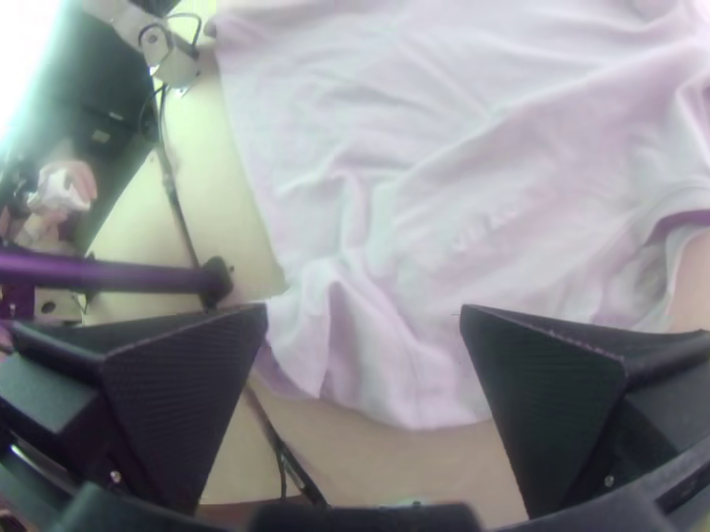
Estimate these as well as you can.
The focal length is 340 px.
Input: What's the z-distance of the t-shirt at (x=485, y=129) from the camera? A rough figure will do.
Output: 23 cm or so.
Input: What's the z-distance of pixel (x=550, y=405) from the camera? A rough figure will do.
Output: 6 cm or so.
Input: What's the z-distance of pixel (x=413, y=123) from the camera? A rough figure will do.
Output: 28 cm or so.
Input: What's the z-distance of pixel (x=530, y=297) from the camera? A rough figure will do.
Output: 23 cm or so.
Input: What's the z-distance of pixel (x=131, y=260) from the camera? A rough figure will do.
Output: 44 cm or so.
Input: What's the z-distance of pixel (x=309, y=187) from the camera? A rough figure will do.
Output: 31 cm or so.
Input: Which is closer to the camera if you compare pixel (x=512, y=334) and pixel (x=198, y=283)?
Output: Looks like pixel (x=512, y=334).
